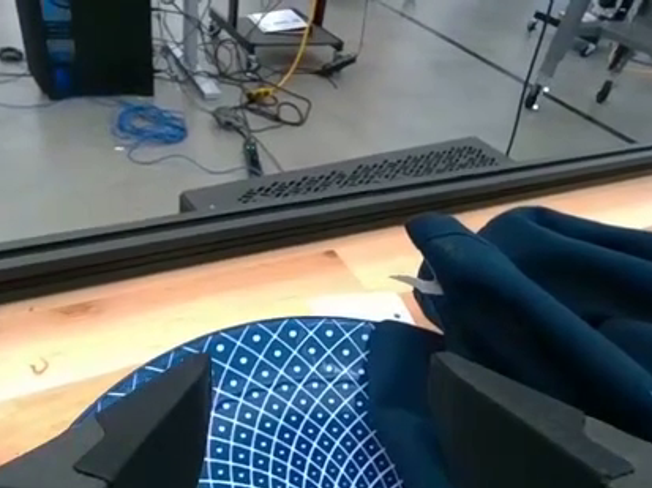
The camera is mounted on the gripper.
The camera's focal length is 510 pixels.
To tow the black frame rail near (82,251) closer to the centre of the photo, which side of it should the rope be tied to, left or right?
right
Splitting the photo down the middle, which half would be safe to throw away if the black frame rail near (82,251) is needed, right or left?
right
